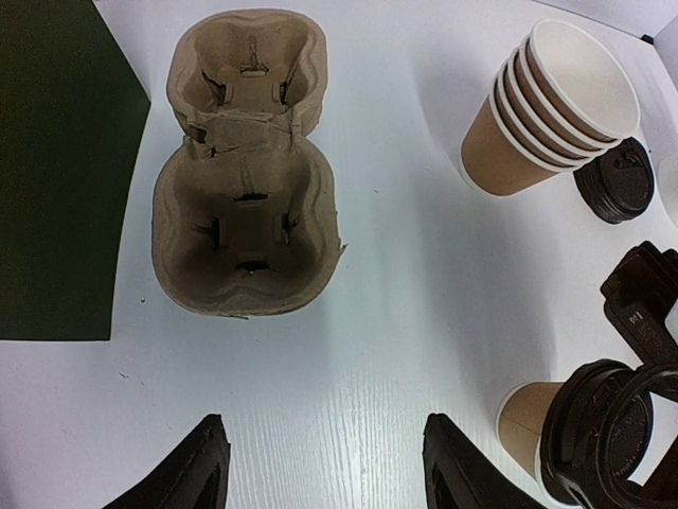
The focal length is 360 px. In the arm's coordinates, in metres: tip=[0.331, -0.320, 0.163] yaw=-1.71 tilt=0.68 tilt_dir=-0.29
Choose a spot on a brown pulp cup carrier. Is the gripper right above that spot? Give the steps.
Brown pulp cup carrier: at (248, 244)
Where the gripper would land: (301, 372)
Error right in the picture: about -0.037 m
Error up in the picture: about 0.085 m
Picture right, in the arm's axes = (cos(yaw), sin(yaw)) = (cos(-1.71), sin(-1.71)) = (-0.139, -0.990)
Picture up, in the arm's axes = (-sin(yaw), cos(yaw)) = (0.990, -0.139)
Move = error right * picture right + error up * picture up = -0.037 * (-0.139, -0.990) + 0.085 * (0.990, -0.139) = (0.089, 0.025) m
New position = tip + move = (0.331, -0.320) + (0.089, 0.025) = (0.420, -0.295) m
Distance to move = sqrt(0.089^2 + 0.025^2) = 0.092 m
Lined up (within 0.02 m)? 0.092 >= 0.02, so no
